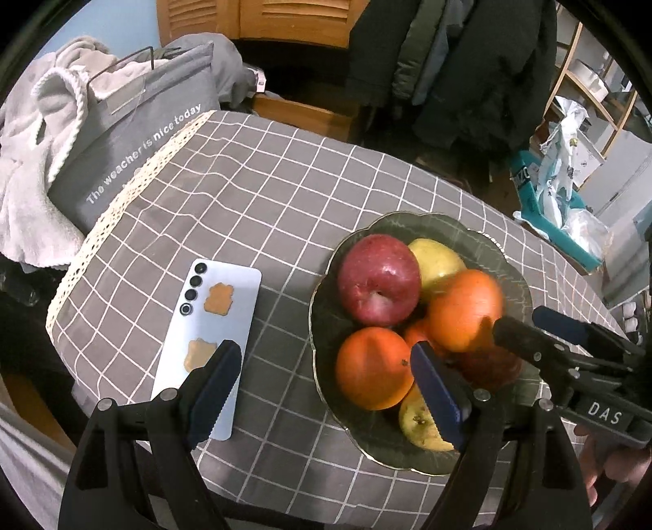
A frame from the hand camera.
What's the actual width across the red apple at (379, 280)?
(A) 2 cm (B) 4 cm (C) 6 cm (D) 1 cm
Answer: (C) 6 cm
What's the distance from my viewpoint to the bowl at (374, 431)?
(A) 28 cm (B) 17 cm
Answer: (B) 17 cm
